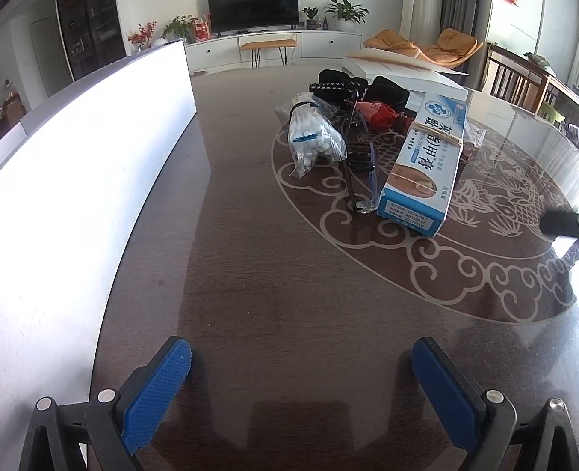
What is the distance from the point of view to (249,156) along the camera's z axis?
217 mm

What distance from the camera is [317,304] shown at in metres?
0.13

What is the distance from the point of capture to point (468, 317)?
11.6 centimetres

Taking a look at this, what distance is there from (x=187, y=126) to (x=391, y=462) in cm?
34.1

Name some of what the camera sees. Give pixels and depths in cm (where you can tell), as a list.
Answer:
- blue-and-white box (423, 159): 15.6 cm
- white panel (70, 189)

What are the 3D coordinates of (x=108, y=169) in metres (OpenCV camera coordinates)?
(-0.113, -0.045, 0.134)

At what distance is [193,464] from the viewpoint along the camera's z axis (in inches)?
3.00

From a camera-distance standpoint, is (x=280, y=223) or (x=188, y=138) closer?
(x=280, y=223)

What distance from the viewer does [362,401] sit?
3.73 inches

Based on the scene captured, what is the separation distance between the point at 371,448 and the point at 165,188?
221mm

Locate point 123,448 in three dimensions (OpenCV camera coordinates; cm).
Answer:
(-4.2, 5.0, 3.8)

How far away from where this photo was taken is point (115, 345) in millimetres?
113

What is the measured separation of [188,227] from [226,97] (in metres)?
0.25

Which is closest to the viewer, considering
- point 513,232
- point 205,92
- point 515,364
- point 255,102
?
point 515,364

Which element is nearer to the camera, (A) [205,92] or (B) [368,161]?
(B) [368,161]

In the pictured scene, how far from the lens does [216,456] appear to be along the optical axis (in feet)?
0.26

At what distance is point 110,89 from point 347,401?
21.8cm

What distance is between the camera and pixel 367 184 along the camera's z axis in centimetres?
18.7
